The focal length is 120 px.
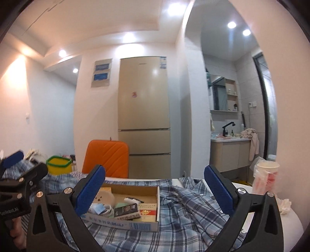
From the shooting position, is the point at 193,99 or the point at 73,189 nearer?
the point at 73,189

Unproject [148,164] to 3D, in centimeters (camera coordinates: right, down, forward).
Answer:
(-6.7, 34.0, 117.7)

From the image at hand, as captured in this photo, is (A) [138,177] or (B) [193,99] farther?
(B) [193,99]

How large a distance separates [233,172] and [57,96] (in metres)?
4.340

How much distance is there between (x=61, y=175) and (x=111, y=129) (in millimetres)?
1320

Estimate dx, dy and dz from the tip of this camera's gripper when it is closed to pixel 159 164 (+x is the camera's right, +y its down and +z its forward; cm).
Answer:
(4.6, 30.7, 105.2)

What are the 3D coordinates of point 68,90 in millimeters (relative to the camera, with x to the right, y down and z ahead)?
(-2506, -1156, 2626)

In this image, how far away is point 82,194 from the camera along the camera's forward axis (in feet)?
0.206

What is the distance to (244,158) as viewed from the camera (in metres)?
1.312

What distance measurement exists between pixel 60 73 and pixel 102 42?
1.612m

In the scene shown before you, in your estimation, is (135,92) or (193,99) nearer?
(135,92)

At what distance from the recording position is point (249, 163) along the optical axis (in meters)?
1.325

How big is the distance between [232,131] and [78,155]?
2.597m

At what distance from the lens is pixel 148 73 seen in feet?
3.845

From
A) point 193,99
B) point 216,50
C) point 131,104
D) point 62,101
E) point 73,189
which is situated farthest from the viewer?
point 62,101

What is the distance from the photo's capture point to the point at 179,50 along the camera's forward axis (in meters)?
1.492

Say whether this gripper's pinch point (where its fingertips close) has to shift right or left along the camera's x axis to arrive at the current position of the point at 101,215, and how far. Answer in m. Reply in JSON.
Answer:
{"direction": "left", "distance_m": 0.138}

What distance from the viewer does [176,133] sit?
1.719m

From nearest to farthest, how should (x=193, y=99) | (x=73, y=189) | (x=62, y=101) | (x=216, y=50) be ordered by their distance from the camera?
(x=73, y=189)
(x=193, y=99)
(x=216, y=50)
(x=62, y=101)

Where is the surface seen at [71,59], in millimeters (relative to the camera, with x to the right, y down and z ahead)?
(-1723, -1467, 1673)

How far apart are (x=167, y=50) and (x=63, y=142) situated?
10.829ft

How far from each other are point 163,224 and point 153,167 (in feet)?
3.123

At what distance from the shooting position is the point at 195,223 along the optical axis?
0.717ft

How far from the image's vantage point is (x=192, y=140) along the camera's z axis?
1277 mm

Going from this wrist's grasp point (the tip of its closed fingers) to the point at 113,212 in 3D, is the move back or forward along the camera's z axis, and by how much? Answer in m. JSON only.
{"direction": "forward", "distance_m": 0.120}

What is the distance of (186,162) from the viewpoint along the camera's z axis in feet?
4.742

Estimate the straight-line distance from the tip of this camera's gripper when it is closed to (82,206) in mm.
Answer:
89
